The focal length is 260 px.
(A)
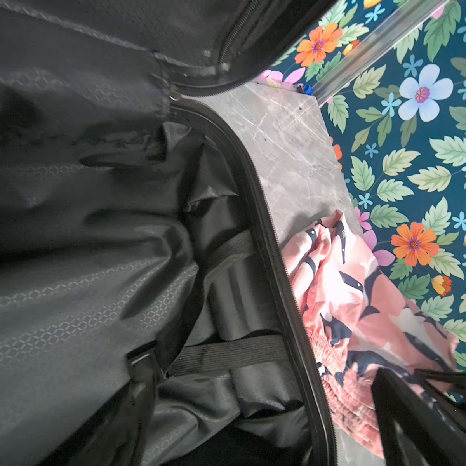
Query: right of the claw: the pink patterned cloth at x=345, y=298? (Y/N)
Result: Y
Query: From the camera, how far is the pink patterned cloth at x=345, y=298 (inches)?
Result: approx. 15.6 inches
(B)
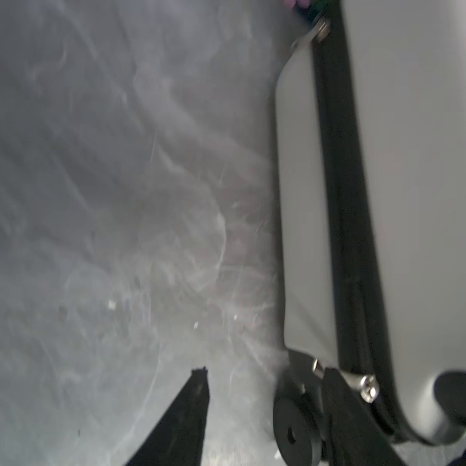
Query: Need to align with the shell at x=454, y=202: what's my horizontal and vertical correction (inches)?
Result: 4.0 inches right, then 1.5 inches up
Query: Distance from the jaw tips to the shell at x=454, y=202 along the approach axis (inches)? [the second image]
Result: approx. 2.8 inches
